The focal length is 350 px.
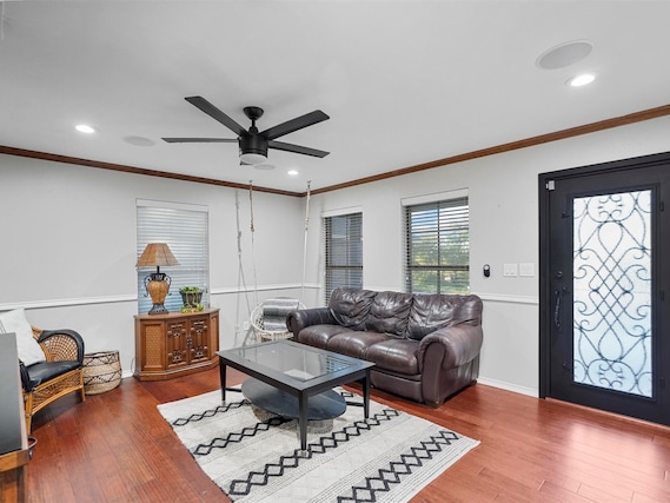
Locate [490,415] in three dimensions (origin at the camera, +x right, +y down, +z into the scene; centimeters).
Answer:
(132, 139, 300)

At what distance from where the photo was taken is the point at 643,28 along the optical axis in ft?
5.72

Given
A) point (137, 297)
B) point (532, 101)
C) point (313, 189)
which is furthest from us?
point (313, 189)

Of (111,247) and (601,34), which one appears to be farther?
(111,247)

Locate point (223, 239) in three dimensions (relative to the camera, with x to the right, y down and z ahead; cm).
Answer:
(-160, -17, 506)

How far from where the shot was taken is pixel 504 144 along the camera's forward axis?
11.6 ft

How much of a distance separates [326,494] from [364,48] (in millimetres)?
2464

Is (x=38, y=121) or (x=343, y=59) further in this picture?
(x=38, y=121)

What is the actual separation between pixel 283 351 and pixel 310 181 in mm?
2643

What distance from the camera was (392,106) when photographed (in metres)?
2.64

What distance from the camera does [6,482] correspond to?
70cm

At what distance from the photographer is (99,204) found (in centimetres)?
404

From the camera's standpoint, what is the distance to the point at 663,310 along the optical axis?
2744 millimetres

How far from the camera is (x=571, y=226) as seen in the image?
3199mm

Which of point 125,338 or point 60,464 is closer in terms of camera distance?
point 60,464

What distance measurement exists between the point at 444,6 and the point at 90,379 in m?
4.26

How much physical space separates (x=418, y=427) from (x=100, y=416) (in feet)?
8.83

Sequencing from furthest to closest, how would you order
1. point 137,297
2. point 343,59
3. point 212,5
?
point 137,297 > point 343,59 > point 212,5

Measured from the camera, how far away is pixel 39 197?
367 cm

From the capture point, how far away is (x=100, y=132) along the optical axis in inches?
122

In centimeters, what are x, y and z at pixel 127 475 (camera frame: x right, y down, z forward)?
(-129, 140, 221)

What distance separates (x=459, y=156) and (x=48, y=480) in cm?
435

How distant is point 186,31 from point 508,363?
3791 mm
